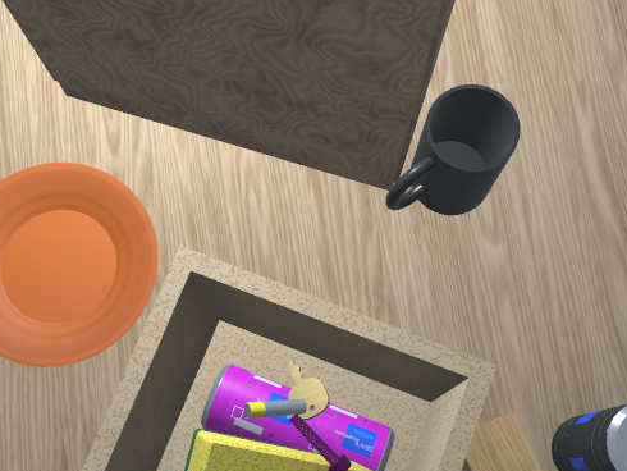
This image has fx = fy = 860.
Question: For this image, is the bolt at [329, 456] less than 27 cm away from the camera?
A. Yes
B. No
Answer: B

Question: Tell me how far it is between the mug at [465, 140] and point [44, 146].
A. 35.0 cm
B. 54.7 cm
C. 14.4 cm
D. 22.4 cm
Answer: A

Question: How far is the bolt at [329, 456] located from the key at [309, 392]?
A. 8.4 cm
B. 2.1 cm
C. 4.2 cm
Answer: A

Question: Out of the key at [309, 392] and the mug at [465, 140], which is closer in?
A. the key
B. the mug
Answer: A

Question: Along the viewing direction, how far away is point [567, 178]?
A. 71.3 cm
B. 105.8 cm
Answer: A

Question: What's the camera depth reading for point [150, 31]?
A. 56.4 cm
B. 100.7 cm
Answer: A

